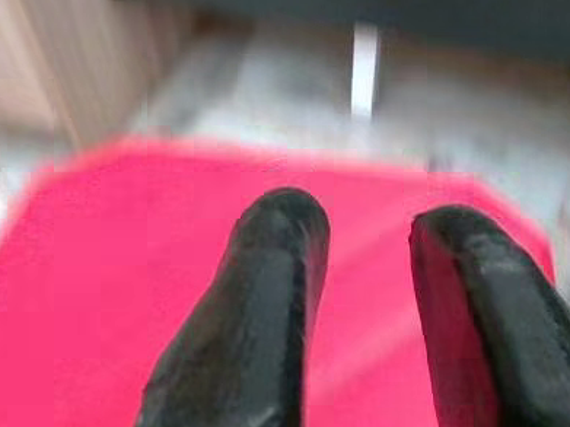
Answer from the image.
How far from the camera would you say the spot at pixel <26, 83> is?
84.0cm

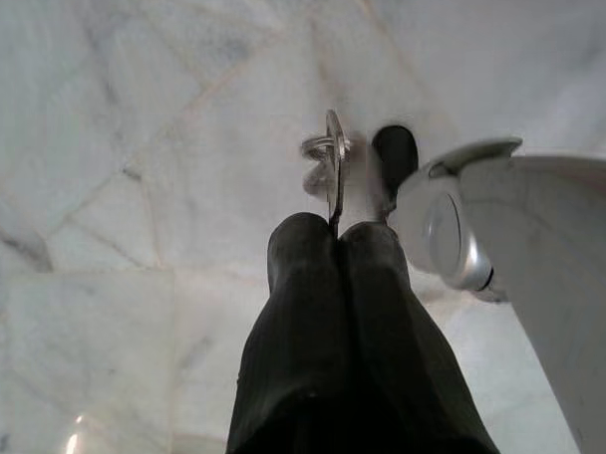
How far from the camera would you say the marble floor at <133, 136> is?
64.1cm

